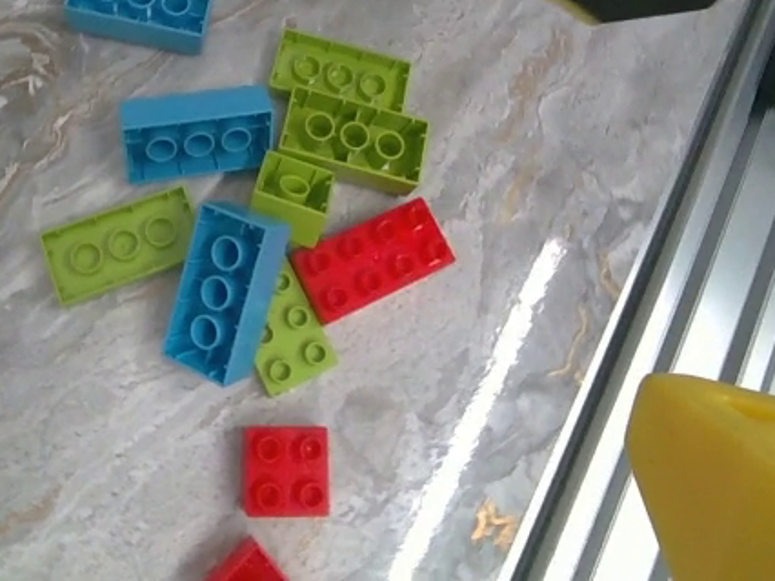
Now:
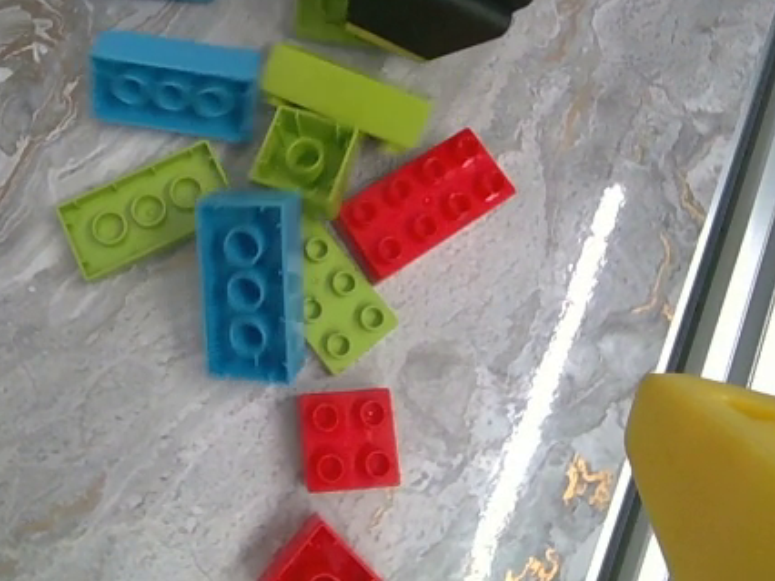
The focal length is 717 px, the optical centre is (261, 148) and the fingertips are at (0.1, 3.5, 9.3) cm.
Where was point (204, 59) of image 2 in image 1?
[190, 112]
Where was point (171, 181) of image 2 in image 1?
[147, 219]
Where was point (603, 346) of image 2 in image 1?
[520, 403]
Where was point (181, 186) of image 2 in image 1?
[155, 225]
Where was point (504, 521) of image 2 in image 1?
[419, 555]
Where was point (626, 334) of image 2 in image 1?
[541, 394]
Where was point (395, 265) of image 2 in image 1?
[340, 312]
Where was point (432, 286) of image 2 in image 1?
[373, 337]
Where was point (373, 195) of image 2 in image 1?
[329, 248]
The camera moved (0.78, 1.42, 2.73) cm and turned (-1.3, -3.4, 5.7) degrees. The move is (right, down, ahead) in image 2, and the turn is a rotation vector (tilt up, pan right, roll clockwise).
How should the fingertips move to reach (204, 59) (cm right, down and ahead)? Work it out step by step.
Same point in image 1: (190, 112)
Lens distortion: small
Corrected for the turn = (190, 112) rotated by (1.3, 3.4, -5.7) degrees = (229, 101)
Shift in y = 101 − 59 = 42 px
Pixels from centre = 101 − 148 = -47 px
Depth = (focal length × move down − pixels from centre × move ahead) / shift = (717 × 1.42 − (-47) × 2.73) / 42 = (1018.14 − (-128.31)) / 42 = 1146.45 / 42 = 27.3 cm
Right of the camera = (x − centre x) × depth / focal length = (204 − 261) × 27.3 / 717 = -2.2 cm
Down from the camera = (y − centre y) × depth / focal length = (59 − 148) × 27.3 / 717 = -3.4 cm
Offset = (right, down, depth) − fingertips = (-2.2, -3.4, 27.3) − (0.1, 3.5, 9.3) = (-2.3, -6.9, 18.0) cm
Between the fingers? no
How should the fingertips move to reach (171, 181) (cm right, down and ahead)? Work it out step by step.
Same point in image 1: (147, 219)
Lens distortion: small
Corrected for the turn = (147, 219) rotated by (1.3, 3.4, -5.7) degrees = (197, 211)
Shift in y = 211 − 181 = 30 px
Pixels from centre = 211 − 148 = 63 px
Depth = (focal length × move down − pixels from centre × move ahead) / shift = (717 × 1.42 − 63 × 2.73) / 30 = (1018.14 − 171.99) / 30 = 846.15 / 30 = 28.2 cm
Right of the camera = (x − centre x) × depth / focal length = (171 − 261) × 28.2 / 717 = -3.5 cm
Down from the camera = (y − centre y) × depth / focal length = (181 − 148) × 28.2 / 717 = 1.3 cm
Offset = (right, down, depth) − fingertips = (-3.5, 1.3, 28.2) − (0.1, 3.5, 9.3) = (-3.6, -2.2, 18.9) cm
Between the fingers? no
